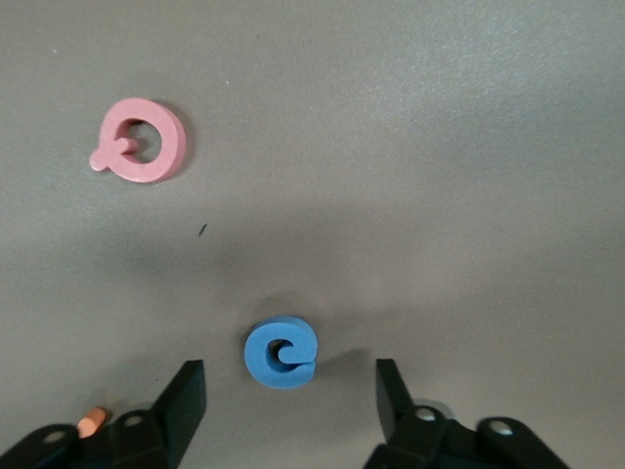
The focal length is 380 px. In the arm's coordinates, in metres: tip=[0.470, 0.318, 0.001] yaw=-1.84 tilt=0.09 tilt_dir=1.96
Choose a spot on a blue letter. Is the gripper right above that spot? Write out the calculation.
Blue letter: pixel (281, 352)
Where the gripper would land: (289, 373)
Gap right in the image ≈ -0.004 m
Gap up in the image ≈ 0.009 m
Image right, in the arm's axes = (cos(yaw), sin(yaw)) = (cos(-1.84), sin(-1.84)) = (-0.266, -0.964)
Image up, in the arm's axes = (-sin(yaw), cos(yaw)) = (0.964, -0.266)
Move = gap right × image right + gap up × image up = -0.004 × (-0.266, -0.964) + 0.009 × (0.964, -0.266) = (0.010, 0.001) m
Target = tip + move = (0.470, 0.318) + (0.010, 0.001) = (0.480, 0.319) m
Length of the move = √(0.010² + 0.001²) = 0.010 m
Lined up (within 0.02 m)? 0.010 < 0.02, so yes
